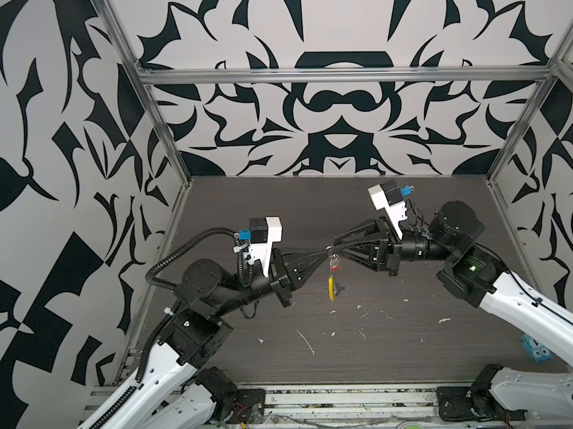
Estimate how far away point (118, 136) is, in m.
0.897
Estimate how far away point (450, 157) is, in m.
1.215
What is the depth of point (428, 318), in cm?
88.9
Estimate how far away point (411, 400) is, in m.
0.770
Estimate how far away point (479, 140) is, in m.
1.159
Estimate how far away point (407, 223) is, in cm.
53.9
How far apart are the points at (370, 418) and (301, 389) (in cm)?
17.2
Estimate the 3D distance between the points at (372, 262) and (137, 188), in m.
0.801
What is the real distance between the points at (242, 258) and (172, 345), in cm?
16.2
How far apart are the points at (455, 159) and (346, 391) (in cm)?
88.2
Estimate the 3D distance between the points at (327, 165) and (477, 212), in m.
0.788
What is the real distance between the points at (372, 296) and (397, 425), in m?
0.315
